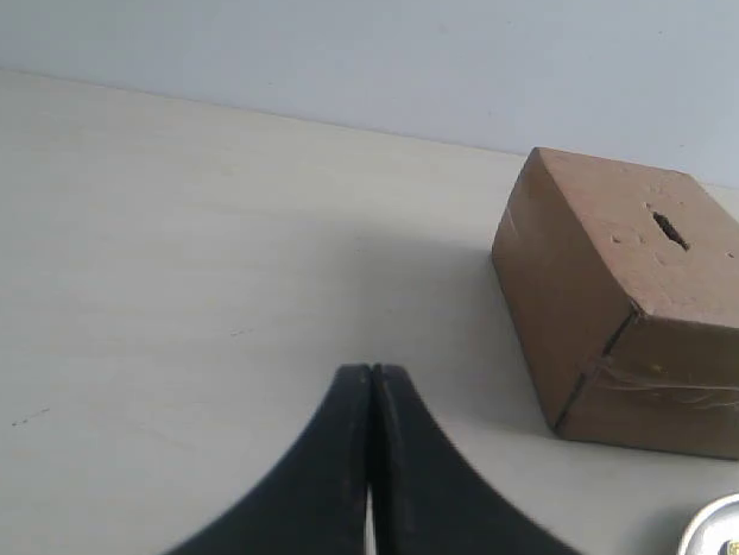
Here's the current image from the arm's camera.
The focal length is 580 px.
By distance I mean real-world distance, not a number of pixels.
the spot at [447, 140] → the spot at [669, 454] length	427 millimeters
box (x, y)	[611, 303]
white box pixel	not in this picture
